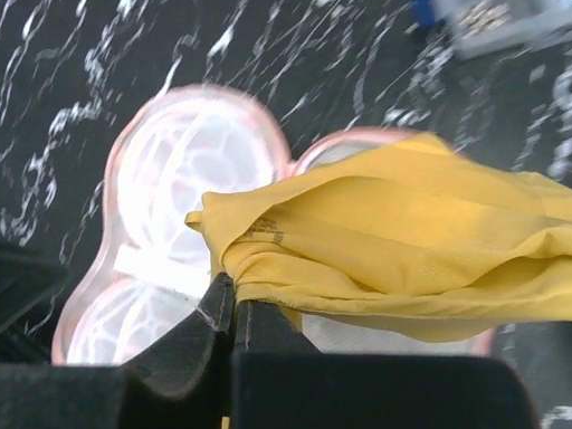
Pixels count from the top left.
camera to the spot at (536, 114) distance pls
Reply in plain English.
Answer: It's roughly 369 mm from the lens.
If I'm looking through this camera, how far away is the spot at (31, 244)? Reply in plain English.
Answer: Estimated at 487 mm.
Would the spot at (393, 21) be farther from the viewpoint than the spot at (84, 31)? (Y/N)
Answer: N.
